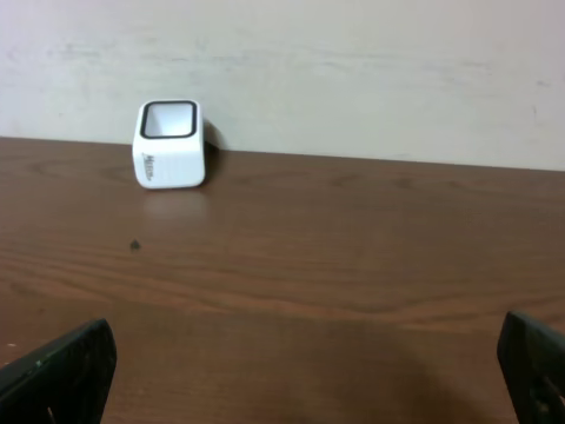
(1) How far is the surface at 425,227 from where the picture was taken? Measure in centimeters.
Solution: 43.6
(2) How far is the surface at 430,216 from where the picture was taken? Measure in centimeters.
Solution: 45.6
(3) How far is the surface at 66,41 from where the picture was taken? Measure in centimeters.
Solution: 57.4
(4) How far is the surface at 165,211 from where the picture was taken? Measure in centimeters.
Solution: 46.7
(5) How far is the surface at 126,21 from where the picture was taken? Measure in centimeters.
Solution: 54.5
